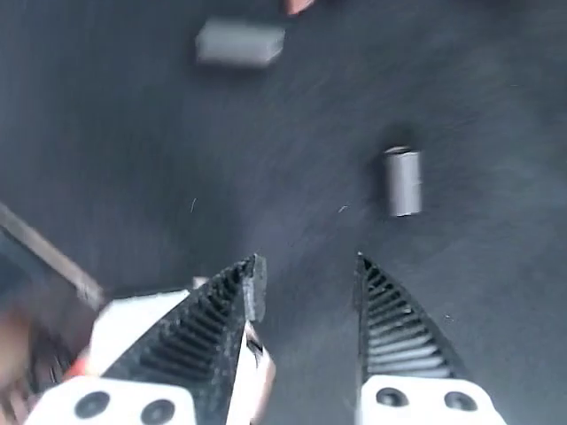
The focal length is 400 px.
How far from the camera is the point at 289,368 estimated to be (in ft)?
0.87

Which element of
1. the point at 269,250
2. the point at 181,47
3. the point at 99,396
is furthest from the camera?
the point at 269,250

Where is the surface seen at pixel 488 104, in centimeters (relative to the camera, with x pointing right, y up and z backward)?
(11.2, 5.5, -21.7)

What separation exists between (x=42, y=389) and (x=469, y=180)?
29.7 centimetres

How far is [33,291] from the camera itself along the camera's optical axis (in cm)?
24.6

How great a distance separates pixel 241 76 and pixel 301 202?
77 millimetres

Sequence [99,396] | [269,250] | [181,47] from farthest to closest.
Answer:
[269,250]
[181,47]
[99,396]

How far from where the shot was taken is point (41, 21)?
201 millimetres

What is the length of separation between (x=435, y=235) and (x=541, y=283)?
7.8 cm

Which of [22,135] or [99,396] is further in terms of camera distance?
[22,135]

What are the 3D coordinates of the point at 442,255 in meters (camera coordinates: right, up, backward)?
(0.099, -0.029, -0.244)

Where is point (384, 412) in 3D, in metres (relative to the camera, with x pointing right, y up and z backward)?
(0.019, -0.038, -0.074)

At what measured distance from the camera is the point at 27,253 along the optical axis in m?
0.24

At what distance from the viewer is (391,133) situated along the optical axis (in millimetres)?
221

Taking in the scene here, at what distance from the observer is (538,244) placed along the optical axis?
243mm

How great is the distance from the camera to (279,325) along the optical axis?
0.842 feet

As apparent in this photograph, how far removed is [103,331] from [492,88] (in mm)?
252

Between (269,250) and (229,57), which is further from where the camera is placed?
(269,250)

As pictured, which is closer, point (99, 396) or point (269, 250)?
point (99, 396)

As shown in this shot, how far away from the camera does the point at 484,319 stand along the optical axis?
0.848 ft

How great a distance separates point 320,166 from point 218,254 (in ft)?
0.27

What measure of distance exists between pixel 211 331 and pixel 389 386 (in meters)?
0.04

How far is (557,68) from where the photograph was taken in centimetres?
21.1
